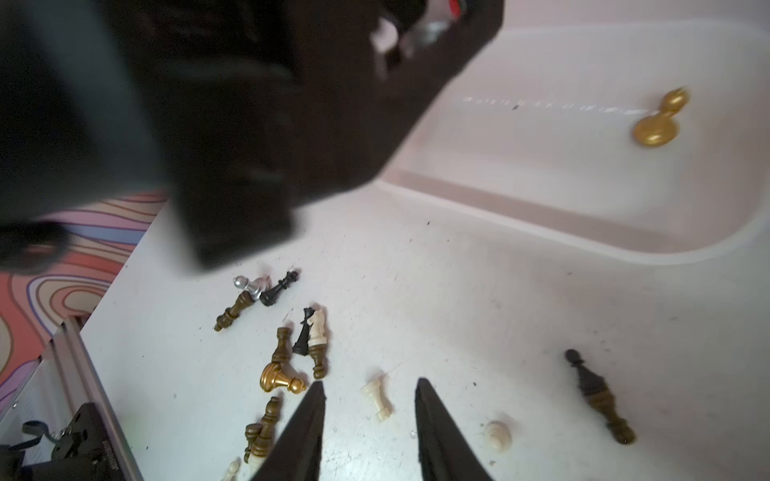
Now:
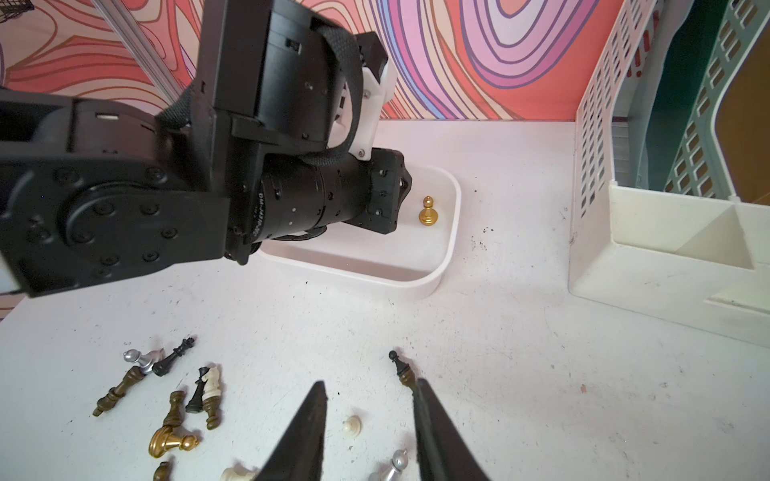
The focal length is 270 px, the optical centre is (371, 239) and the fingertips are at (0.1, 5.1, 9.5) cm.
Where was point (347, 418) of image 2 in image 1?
[488, 422]
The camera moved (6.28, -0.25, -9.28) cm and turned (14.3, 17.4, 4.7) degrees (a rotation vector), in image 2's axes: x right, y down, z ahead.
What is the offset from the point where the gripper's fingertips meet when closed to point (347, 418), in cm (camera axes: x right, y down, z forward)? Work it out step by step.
In image 1: (488, 422)
Lens distortion: small
Without the rotation = (488, 422) rotated by (-14.3, -17.4, -4.7) degrees = (433, 506)
Shift in y = 506 − 418 = 88 px
Pixels from centre = 506 − 239 = 267 px
Depth = (focal length × move down − pixels from centre × move ahead) ÷ shift = (270 × (-0.25) − 267 × (-9.28)) ÷ 88 = (-67.5 − (-2477.76)) ÷ 88 = 2410.26 ÷ 88 = 27.4 cm
Right of the camera ≈ -2.4 cm
Down from the camera ≈ 17.0 cm
Offset = (right, down, depth) − fingertips = (-2.4, 17.0, 27.4) − (0.1, 5.1, 9.5) = (-2.5, 11.9, 17.9) cm
Between the fingers? no
